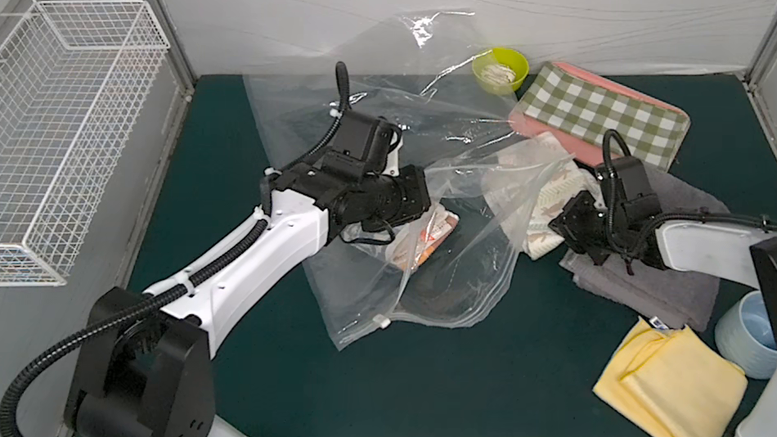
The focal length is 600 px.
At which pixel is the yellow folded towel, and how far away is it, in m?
(677, 385), 0.840 m
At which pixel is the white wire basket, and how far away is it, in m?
(2, 175), 0.697 m
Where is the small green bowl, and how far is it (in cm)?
(500, 69), 121.2 cm
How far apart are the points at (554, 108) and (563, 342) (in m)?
0.467
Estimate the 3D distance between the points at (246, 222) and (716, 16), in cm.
98.8
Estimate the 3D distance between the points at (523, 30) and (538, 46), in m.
0.048
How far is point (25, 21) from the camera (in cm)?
75.4
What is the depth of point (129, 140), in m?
0.727
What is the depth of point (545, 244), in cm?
93.7
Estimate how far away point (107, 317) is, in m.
0.446
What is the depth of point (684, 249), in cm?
67.3
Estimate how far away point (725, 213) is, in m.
0.994
